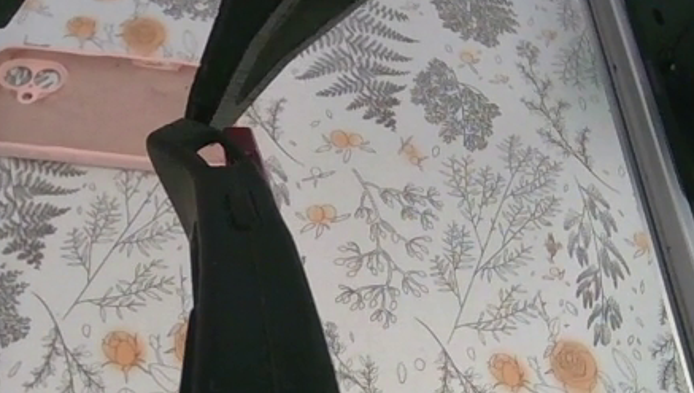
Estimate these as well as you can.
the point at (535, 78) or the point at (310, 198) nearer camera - the point at (310, 198)
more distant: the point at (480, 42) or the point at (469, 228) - the point at (480, 42)
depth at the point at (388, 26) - 49.8 centimetres
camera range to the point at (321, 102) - 44.6 centimetres
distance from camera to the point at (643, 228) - 45.4 centimetres
